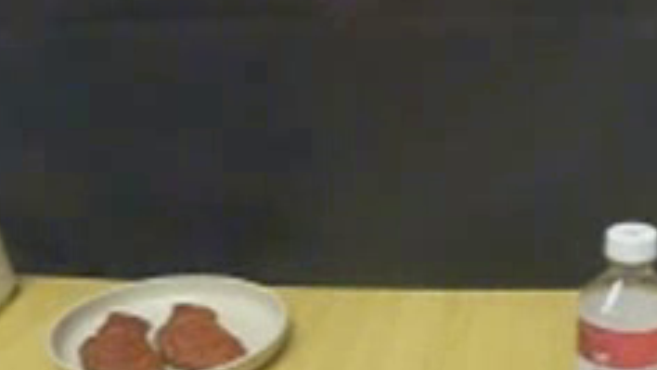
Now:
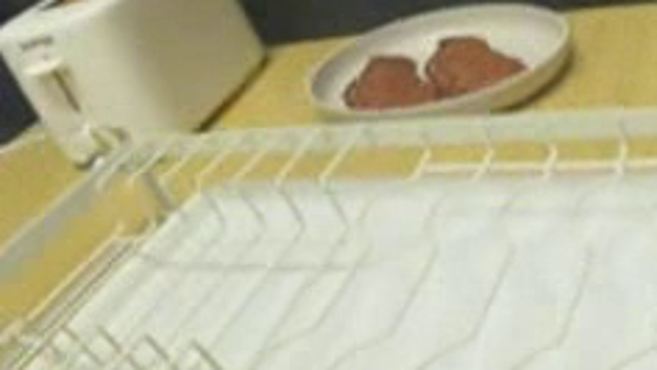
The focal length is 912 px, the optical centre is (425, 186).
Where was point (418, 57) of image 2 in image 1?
[152, 320]
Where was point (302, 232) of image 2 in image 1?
out of view
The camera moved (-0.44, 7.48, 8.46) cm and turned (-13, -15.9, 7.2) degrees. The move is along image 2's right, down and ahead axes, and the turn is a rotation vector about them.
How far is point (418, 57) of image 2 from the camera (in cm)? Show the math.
In image 1: (152, 320)
Lens distortion: too large to triangulate
Depth by eye ≈ 71.7 cm
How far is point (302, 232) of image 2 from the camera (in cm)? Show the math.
In image 1: out of view, so can't triangulate
Depth by eye ≈ 52.6 cm
